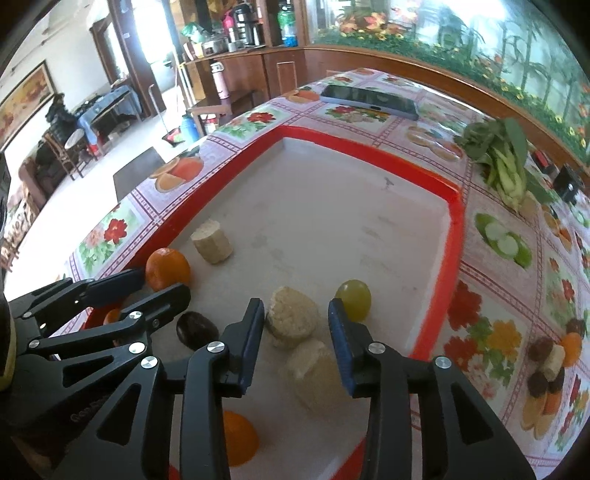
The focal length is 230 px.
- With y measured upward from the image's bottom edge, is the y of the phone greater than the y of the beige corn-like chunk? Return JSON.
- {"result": "yes"}
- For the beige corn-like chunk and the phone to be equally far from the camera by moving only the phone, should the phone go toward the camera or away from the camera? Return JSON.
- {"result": "toward the camera"}
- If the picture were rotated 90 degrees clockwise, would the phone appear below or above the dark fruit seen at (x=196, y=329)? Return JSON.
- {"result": "below"}
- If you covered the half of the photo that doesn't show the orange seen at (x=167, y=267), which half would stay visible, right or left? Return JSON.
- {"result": "left"}
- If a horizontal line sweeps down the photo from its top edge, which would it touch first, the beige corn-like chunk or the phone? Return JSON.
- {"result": "the phone"}
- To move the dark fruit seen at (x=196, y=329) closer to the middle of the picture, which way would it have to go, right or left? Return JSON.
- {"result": "right"}
